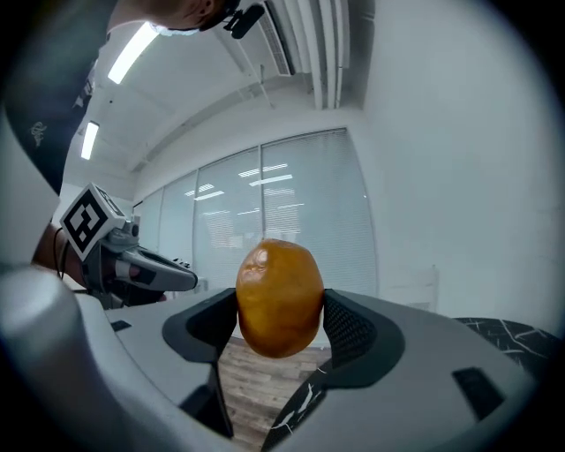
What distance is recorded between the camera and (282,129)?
1.512 metres

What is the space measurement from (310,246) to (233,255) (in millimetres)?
887

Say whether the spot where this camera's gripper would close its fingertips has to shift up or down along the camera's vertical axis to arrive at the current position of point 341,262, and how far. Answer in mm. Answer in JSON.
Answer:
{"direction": "down", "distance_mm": 308}

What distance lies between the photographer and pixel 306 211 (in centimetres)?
132.5

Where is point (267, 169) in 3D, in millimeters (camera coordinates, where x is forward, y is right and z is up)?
(1516, -161, 658)

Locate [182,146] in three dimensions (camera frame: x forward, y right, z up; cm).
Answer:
(217.8, -207.4, 163.9)

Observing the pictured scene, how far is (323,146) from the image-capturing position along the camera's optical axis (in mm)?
1358

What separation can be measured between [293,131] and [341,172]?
0.792 m

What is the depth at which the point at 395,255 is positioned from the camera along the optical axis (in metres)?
0.923

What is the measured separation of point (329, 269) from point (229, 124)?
8.282 feet

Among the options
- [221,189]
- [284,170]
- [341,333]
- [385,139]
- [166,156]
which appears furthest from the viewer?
[166,156]

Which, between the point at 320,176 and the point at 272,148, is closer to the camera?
the point at 320,176

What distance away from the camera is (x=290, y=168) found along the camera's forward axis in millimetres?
1438

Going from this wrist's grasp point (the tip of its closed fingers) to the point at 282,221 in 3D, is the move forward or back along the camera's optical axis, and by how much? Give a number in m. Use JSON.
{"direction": "forward", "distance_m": 1.275}

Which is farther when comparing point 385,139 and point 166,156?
point 166,156

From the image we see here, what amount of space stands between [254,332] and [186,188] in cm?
251.8

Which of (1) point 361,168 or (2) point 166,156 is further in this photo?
(2) point 166,156

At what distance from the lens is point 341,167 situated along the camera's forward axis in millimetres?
1277

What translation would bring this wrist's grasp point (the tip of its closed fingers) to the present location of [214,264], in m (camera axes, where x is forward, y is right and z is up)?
(1.460, -0.854, -0.460)

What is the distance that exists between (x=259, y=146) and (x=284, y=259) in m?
1.832

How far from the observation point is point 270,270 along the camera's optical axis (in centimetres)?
8.1

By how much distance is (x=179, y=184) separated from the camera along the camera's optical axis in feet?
6.589

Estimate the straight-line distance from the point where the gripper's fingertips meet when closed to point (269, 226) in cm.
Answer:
131.4

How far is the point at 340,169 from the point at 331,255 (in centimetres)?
89.2

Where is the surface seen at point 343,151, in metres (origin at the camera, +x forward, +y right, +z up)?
(1.285, 0.686, 0.803)

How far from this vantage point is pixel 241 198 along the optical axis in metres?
1.566

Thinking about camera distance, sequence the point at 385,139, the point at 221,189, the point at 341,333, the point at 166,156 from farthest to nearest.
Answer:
the point at 166,156 → the point at 221,189 → the point at 385,139 → the point at 341,333
